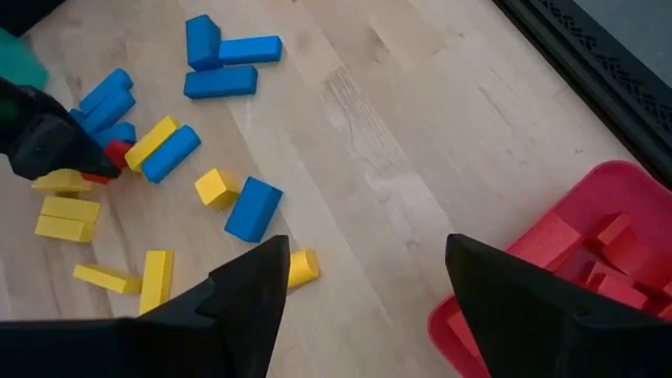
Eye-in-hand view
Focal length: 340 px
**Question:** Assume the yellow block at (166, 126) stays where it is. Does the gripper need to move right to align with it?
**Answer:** Nope

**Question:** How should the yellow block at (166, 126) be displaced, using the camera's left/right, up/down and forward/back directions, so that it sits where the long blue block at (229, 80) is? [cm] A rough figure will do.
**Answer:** Right 8 cm, up 5 cm, back 1 cm

